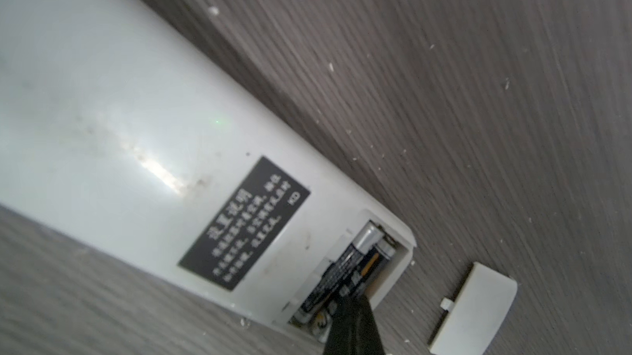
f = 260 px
If the image were rotated by four quarter turns, would the remote control seen at (117, 117) sit on the right or left?
(1) left
(2) right
(1)
If you stood in front of the camera looking at it, would the remote control seen at (117, 117) be on your right?
(1) no
(2) yes
(2)
